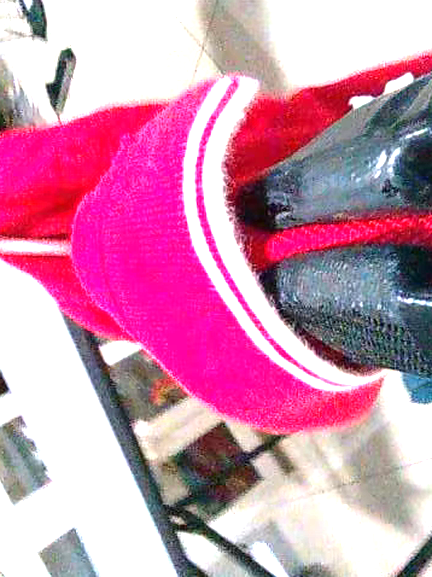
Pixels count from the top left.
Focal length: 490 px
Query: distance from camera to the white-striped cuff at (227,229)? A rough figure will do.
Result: 6 cm
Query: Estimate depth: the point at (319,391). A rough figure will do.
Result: 8 cm
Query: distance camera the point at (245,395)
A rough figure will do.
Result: 8 cm
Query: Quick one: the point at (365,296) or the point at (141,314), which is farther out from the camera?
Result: the point at (141,314)
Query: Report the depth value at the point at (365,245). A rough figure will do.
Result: 6 cm
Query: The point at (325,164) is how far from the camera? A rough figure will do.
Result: 6 cm
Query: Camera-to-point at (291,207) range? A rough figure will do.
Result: 7 cm
